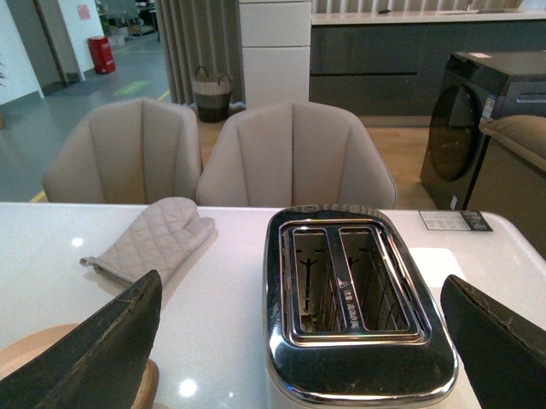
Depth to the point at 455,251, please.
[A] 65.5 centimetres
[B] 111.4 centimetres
[A]
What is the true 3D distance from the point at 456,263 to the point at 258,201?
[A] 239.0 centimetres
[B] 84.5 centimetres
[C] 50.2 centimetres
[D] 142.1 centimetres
[C]
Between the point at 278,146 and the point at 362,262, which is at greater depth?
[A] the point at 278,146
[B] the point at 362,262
[A]
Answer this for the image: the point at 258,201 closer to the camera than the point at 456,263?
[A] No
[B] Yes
[A]
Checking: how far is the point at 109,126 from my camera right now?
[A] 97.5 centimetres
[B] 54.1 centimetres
[A]
